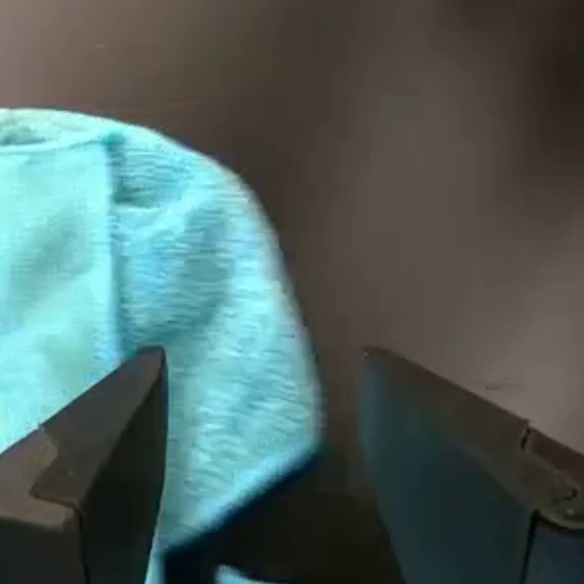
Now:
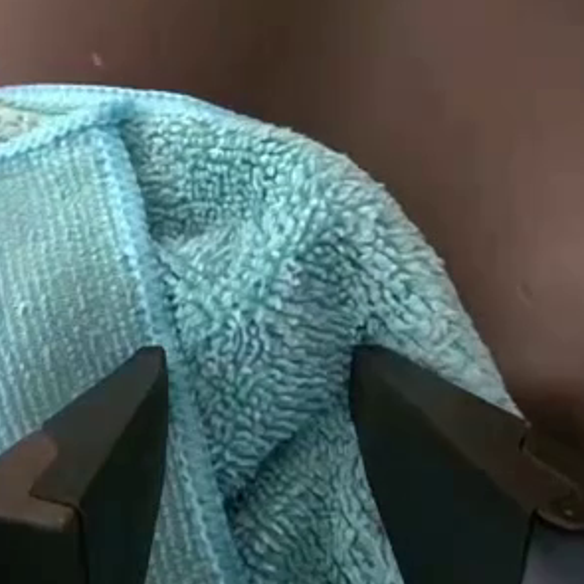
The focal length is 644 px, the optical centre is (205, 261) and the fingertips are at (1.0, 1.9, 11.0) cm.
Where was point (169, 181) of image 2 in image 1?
[132, 176]
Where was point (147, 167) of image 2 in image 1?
[120, 167]
